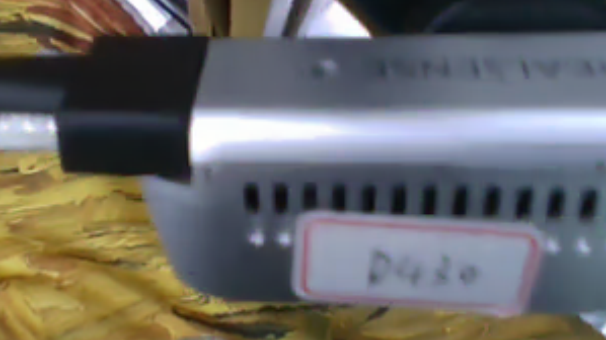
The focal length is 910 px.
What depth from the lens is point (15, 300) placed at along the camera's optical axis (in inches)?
17.81

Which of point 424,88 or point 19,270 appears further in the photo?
point 19,270

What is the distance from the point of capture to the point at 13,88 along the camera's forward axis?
0.320ft

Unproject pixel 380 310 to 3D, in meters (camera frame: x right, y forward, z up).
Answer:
(0.039, 0.477, -0.072)

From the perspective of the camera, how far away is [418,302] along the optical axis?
0.103m

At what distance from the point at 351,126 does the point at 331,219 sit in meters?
0.010

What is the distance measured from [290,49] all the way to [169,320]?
14.81 inches

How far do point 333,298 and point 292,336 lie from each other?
0.364m

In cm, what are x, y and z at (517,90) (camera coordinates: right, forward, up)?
(2.2, 9.5, 0.8)

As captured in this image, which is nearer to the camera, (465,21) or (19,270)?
(465,21)

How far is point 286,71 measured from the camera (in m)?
0.099

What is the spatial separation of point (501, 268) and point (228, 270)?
2.9 cm

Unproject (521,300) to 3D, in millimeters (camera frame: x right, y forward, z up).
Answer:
(23, 102, -14)

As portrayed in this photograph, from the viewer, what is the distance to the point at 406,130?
9.2 cm

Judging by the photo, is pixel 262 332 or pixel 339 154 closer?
pixel 339 154

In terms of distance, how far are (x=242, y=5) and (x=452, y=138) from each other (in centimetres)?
11.7

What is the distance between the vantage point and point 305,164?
93mm

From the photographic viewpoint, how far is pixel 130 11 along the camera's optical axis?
465 millimetres

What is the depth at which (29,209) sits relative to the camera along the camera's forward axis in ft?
1.490

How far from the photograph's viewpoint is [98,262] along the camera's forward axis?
456 millimetres
